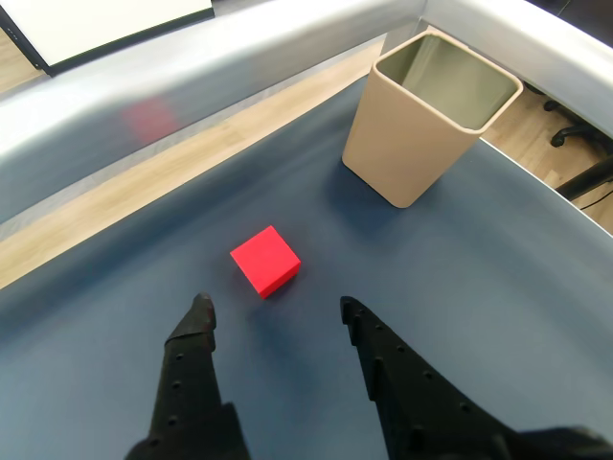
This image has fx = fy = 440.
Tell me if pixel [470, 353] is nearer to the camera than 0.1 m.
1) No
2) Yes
1

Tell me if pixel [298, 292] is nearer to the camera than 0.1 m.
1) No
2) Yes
1

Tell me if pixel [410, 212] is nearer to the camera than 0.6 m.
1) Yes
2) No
1

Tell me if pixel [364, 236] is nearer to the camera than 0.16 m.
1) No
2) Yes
1

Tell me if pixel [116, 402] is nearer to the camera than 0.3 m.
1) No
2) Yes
2

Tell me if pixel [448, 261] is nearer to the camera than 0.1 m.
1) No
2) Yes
1

